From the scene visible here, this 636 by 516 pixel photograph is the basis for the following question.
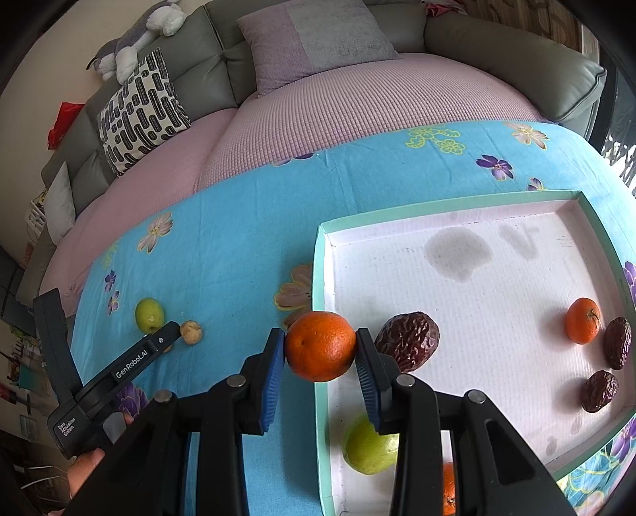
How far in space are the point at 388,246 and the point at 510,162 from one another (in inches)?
8.13

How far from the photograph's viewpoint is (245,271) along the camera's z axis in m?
0.240

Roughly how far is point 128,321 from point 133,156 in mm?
706

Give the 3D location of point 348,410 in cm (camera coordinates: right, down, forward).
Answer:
(2.2, 9.6, 14.9)

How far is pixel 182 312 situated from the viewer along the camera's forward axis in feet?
0.796

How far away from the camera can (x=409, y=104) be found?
31.4 centimetres

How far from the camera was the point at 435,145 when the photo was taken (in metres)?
0.247

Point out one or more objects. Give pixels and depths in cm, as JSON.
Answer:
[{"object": "green fruit", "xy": [370, 449], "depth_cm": 10.5}, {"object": "teal tray", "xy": [318, 278], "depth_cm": 17.7}, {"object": "wrinkled dark date", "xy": [410, 341], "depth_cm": 13.1}]

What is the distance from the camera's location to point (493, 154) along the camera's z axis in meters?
0.216

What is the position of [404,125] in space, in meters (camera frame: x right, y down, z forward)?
(0.139, -0.235, 0.316)

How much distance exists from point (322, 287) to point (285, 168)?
0.649 ft

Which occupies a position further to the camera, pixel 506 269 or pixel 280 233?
pixel 280 233

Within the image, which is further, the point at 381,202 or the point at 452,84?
the point at 452,84

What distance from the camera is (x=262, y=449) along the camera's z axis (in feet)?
0.490

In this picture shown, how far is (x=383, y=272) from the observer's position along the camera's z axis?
0.192m

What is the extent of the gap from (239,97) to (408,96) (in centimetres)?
66.4

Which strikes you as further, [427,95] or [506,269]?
[427,95]

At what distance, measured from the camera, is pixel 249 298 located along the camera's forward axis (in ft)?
0.733
